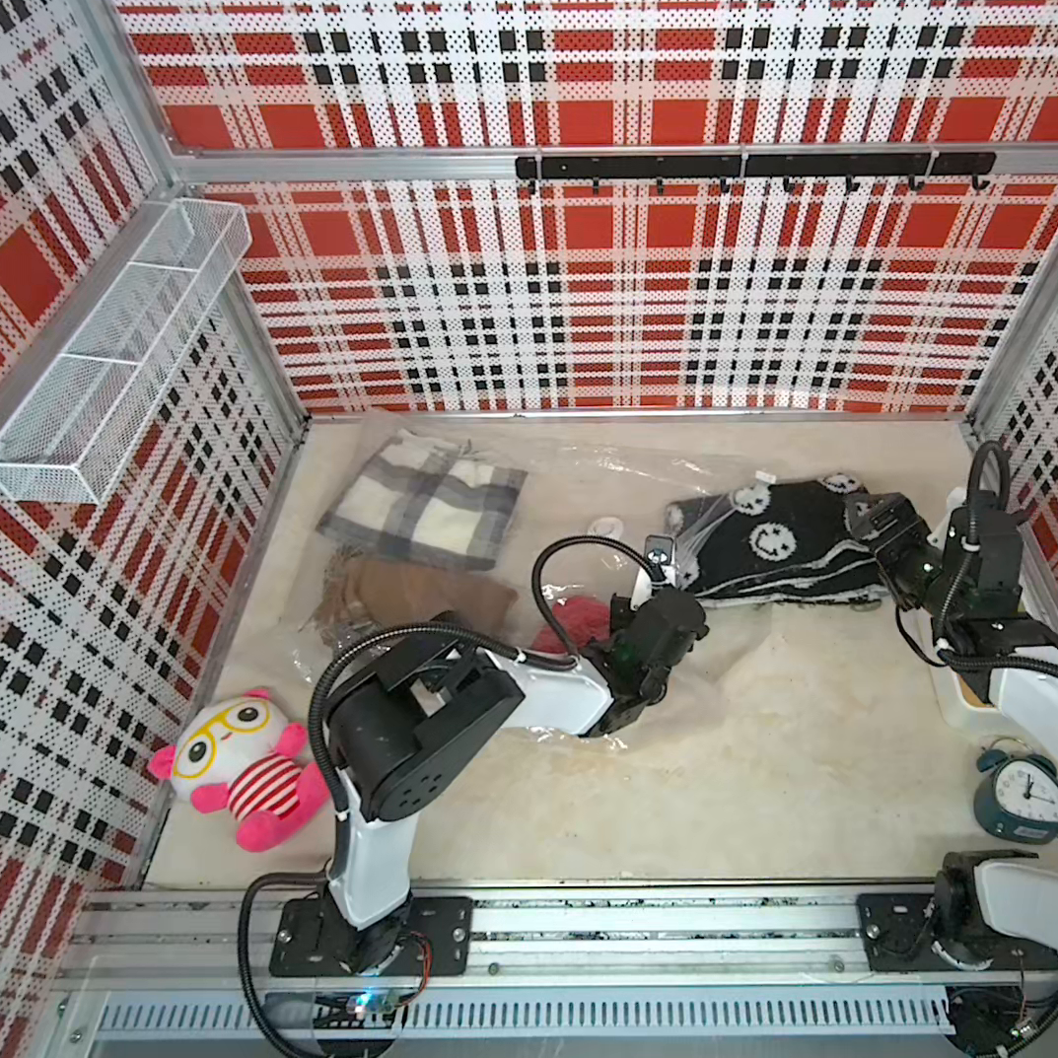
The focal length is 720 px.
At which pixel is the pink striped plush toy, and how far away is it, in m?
(238, 756), 0.790 m
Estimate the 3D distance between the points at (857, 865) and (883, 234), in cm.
81.8
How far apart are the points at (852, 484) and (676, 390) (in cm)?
36.7
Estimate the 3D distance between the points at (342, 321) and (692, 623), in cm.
75.6
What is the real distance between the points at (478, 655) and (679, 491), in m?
0.605
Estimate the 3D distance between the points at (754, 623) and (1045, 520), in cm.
50.6
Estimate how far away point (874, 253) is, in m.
1.051
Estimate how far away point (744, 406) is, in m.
1.283
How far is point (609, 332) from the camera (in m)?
1.169
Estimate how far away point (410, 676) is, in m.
0.521
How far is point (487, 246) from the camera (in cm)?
103.4
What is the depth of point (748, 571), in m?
0.978
